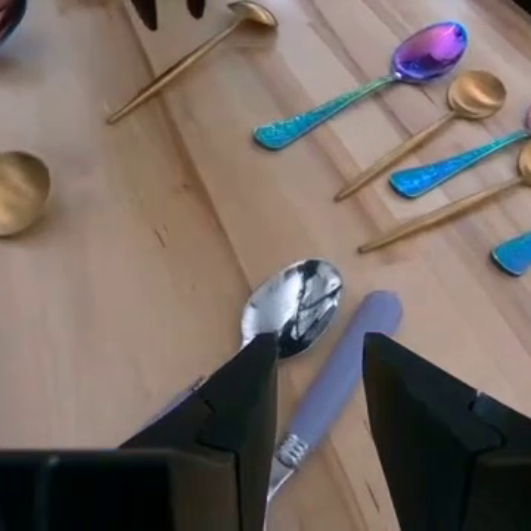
Operator: Check the distance from my fingertips to the lavender handle near (345, 368). (Unit: inches) Format: JSON
Robot: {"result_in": 3.7}
